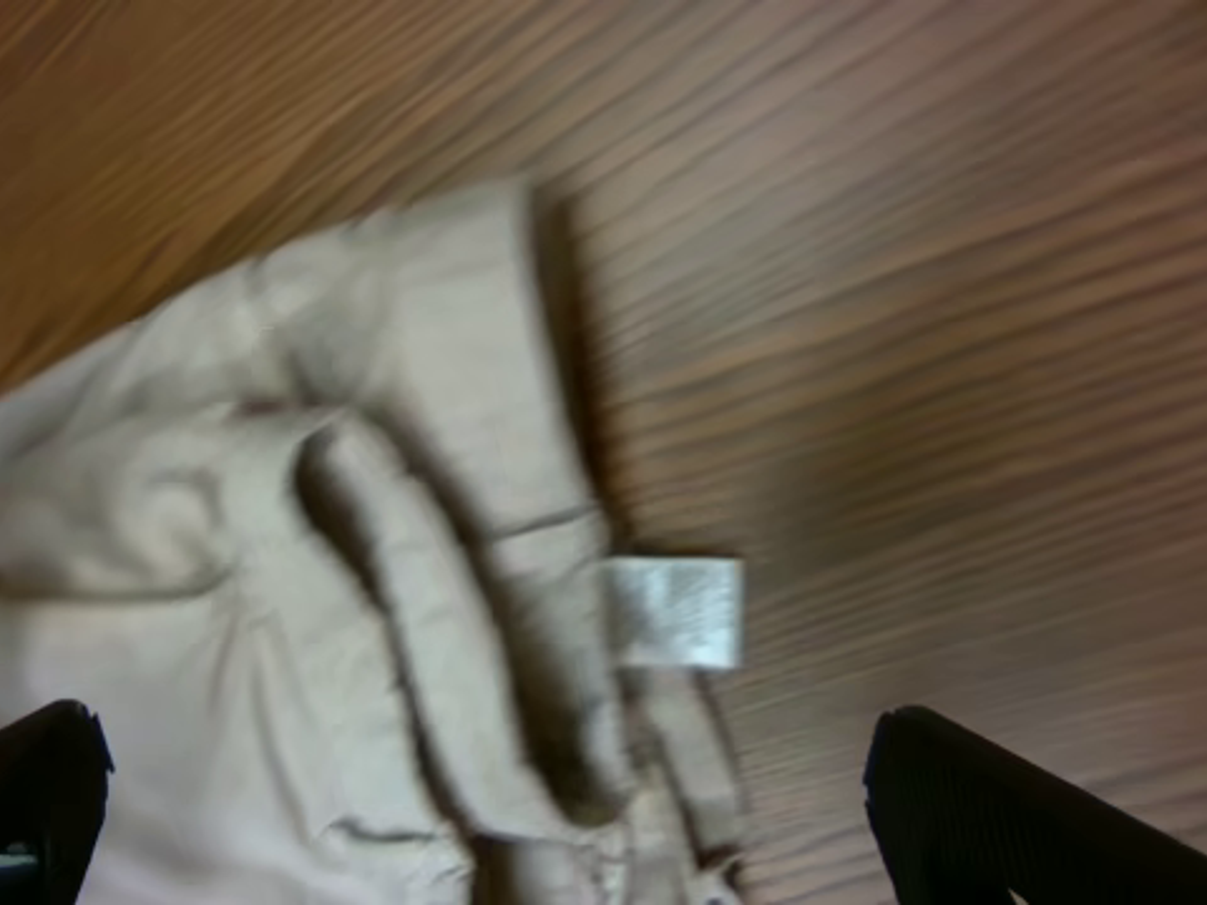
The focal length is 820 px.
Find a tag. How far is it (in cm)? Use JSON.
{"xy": [680, 594], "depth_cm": 27.0}
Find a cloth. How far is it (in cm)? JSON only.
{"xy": [250, 539], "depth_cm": 23.3}
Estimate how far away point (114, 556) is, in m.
0.254
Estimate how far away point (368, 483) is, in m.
0.225
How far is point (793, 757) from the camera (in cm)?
26.9
